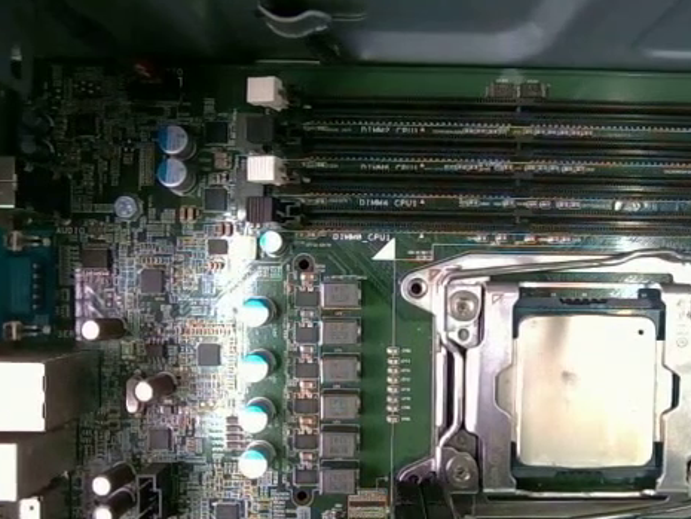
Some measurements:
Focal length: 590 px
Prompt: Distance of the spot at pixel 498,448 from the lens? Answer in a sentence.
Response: The camera sees the spot at pixel 498,448 at a depth of 6.1 in.

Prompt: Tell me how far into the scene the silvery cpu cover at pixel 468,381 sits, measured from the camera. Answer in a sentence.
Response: The camera sees the silvery cpu cover at pixel 468,381 at a depth of 6.3 in.

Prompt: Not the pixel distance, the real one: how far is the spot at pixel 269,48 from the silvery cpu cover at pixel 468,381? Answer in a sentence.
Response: The 3D distance between the spot at pixel 269,48 and the silvery cpu cover at pixel 468,381 comes to 4.2 in.

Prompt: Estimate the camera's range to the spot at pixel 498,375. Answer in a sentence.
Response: The spot at pixel 498,375 is at a depth of 6.2 in.

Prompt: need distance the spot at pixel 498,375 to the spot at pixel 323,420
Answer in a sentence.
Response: A straight line from the spot at pixel 498,375 to the spot at pixel 323,420 would be 2.0 in long.

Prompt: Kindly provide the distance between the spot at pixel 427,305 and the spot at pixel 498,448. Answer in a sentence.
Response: Going straight from the spot at pixel 427,305 to the spot at pixel 498,448 covers 1.7 in.

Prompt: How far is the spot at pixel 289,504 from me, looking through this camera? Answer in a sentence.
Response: The spot at pixel 289,504 sits 6.5 in from the camera.

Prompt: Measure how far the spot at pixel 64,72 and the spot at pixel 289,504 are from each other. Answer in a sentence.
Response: The real-world distance between the spot at pixel 64,72 and the spot at pixel 289,504 is approximately 5.5 in.

